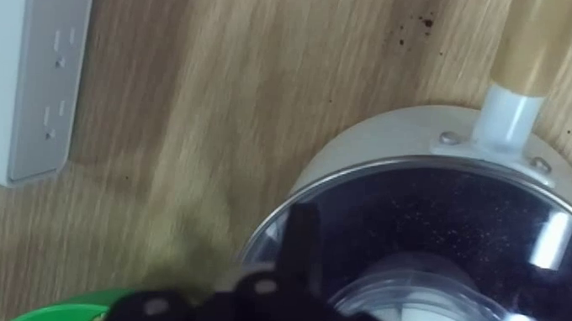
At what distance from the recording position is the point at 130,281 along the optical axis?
371 mm

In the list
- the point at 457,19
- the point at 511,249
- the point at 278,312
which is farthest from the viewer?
the point at 457,19

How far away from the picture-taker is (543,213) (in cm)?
21.0

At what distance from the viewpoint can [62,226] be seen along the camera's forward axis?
0.368 meters

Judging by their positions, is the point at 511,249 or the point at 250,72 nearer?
the point at 511,249

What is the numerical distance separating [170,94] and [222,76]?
0.030 metres

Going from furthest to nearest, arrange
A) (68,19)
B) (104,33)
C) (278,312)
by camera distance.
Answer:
(104,33) > (68,19) > (278,312)

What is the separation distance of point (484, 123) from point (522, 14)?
42mm

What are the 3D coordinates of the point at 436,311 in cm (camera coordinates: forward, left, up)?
(22.3, -5.6, -5.6)

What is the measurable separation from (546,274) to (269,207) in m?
0.153

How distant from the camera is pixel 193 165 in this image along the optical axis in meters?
0.331

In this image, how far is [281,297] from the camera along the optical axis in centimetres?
11.3

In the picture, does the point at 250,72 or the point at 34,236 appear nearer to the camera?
the point at 250,72

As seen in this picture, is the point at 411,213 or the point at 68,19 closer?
the point at 411,213

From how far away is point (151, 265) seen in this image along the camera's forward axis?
0.363 metres

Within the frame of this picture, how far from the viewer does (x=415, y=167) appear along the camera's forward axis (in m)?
0.216

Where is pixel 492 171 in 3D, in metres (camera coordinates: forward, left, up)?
(0.209, -0.073, -0.004)

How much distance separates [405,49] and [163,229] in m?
0.166

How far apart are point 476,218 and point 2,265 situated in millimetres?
293

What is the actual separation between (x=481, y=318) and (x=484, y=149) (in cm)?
6.4

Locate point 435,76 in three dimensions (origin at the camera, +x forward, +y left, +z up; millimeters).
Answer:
(281, -70, 39)

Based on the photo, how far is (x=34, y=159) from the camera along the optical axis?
0.309m

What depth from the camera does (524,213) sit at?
0.212 meters
